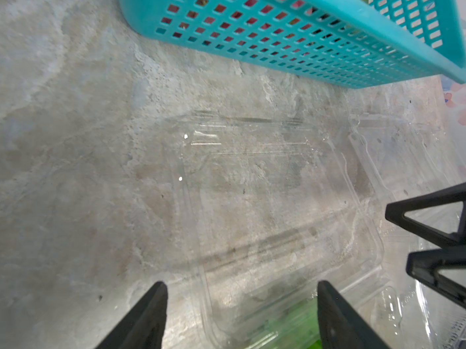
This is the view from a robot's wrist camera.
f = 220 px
Prompt: With respect to the container at (277, 229), does the teal basket at (271, 15) appear down or up in the frame?
Response: up

Prompt: Relative to the teal basket at (271, 15), is the gripper on the right or the left in this photo?
Response: left

Prompt: depth check: moving the teal basket at (271, 15) to the container at (277, 229), does it go closer to the camera or farther from it?
Response: farther

Prompt: Must the container at (277, 229) travel right to line up horizontally with the gripper, which stays where it is?
Response: no

